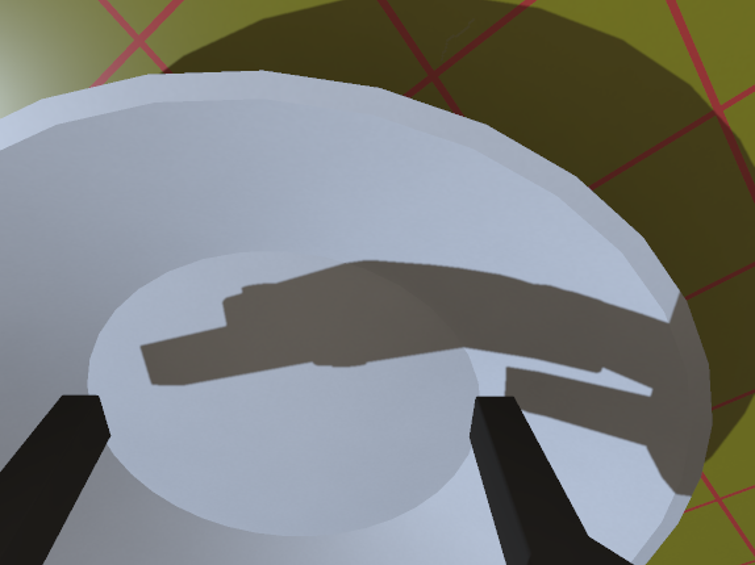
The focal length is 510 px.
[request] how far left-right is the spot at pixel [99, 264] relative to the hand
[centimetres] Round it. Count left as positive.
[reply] +3
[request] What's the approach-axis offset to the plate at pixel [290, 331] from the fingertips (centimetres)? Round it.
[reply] 1
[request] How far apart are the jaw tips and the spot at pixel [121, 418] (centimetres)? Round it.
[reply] 4
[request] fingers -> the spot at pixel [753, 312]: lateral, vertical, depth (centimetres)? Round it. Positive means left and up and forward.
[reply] -9, +2, +1
